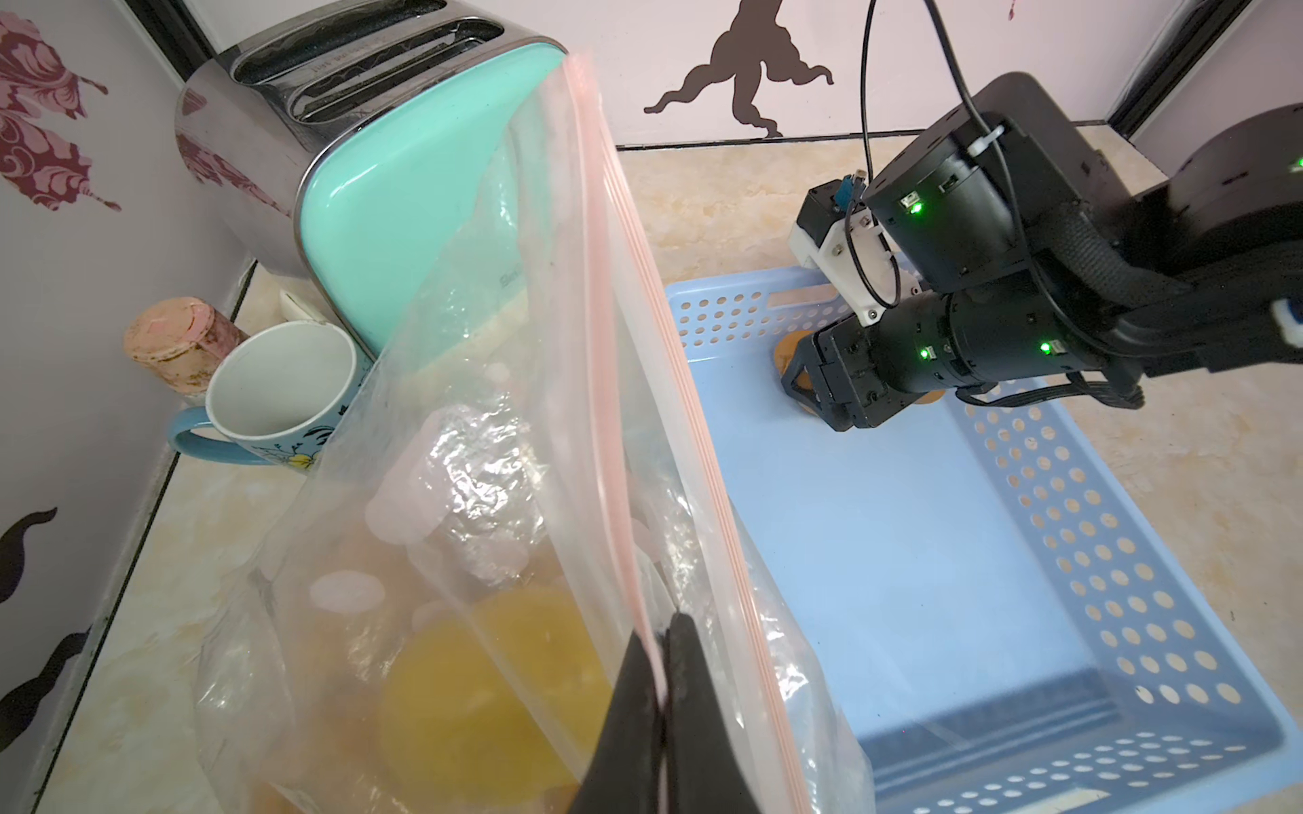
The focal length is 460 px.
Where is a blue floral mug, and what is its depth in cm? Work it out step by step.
Pixel: (282, 388)
Opposite edges: (223, 359), (324, 443)
Size in pixels = √((324 − 223)² + (443 − 359)²) = 131 px
Actual size ≈ 8.1 cm
Depth = focal length × actual size ÷ size in pixels = 460 × 8.1 ÷ 131 = 28.4 cm
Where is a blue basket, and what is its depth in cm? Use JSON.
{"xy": [1033, 663], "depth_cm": 30.2}
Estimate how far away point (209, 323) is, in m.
0.278
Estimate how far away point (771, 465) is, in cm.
36.4
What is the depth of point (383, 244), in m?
0.279
